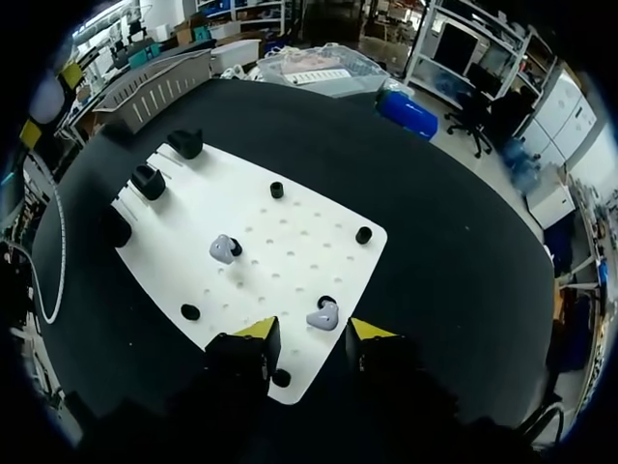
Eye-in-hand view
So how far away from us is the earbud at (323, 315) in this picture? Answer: Around 10.6 cm
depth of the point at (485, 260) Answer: Around 17.0 cm
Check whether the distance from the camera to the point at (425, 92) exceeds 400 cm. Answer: No
